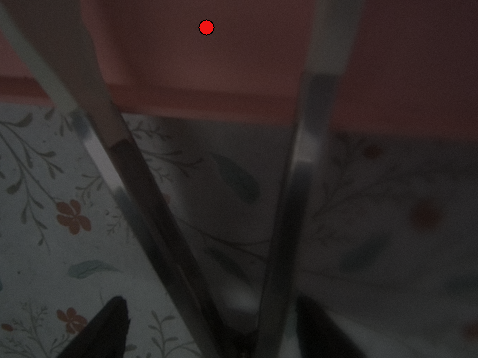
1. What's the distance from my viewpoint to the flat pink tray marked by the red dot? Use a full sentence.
The estimated depth of the flat pink tray marked by the red dot from the camera is 83 millimeters.
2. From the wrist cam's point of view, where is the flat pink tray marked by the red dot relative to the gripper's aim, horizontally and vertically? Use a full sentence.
To point right at the flat pink tray marked by the red dot, I need to shift 1 millimeter to the left and 94 millimeters up.
